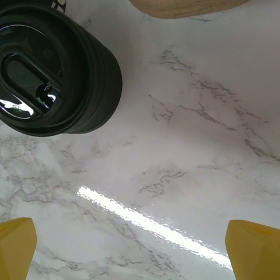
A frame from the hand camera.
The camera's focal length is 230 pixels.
gripper lateral delta to the takeout coffee seen at x=48, y=70 - Left: 0.052 m
remaining stroke from the jaw tips to the takeout coffee seen at x=48, y=70 - 0.077 m
